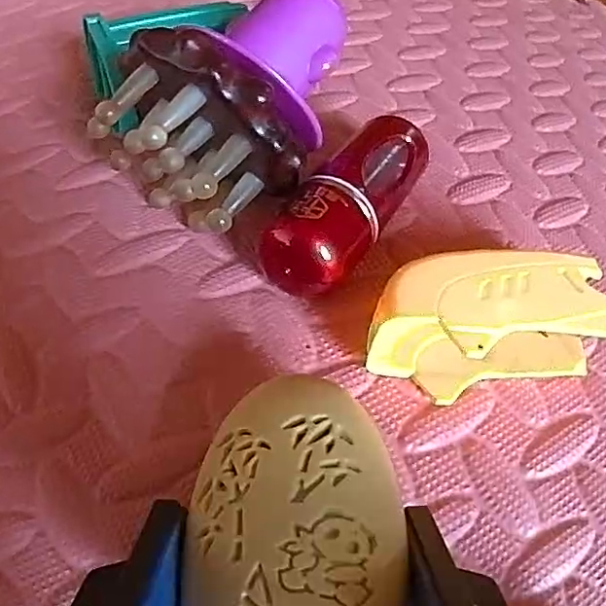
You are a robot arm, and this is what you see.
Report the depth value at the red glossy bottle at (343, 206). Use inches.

5.9

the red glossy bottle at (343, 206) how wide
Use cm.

2.4

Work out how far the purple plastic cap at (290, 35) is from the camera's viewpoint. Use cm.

15.2

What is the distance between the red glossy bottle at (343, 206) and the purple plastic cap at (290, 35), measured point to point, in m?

0.055

